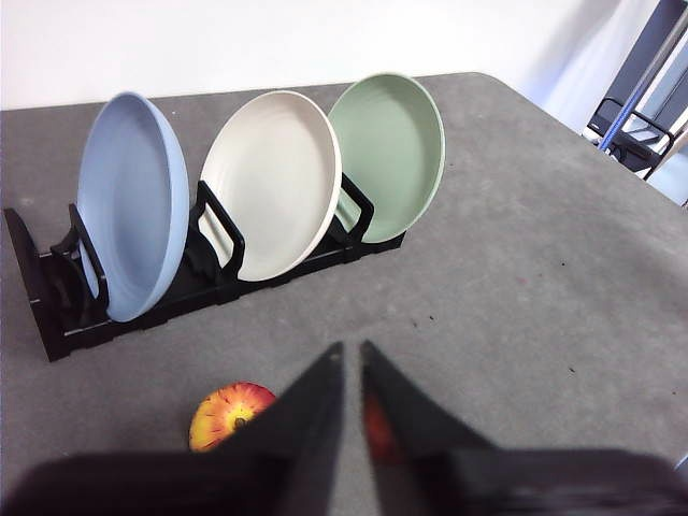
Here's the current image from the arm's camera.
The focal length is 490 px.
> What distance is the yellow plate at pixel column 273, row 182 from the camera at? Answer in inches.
21.1
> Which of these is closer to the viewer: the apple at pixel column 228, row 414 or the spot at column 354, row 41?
apple at pixel column 228, row 414
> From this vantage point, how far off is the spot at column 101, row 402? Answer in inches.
16.2
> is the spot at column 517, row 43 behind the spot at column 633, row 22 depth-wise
no
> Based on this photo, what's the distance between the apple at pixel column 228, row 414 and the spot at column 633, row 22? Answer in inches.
62.4
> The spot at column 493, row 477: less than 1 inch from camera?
no
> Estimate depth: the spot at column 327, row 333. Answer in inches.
20.2
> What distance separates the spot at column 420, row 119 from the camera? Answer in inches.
21.7
